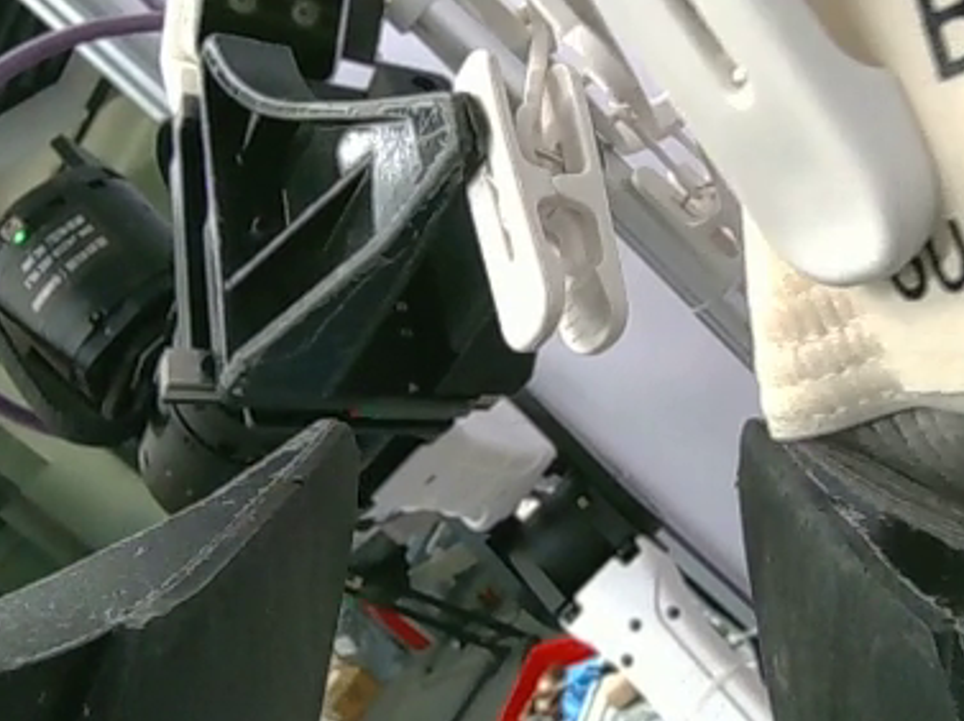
Estimate how much forward motion is left before the fingertips come level with the white clip near (540,216). Roughly is fine. Answer: 3 cm.
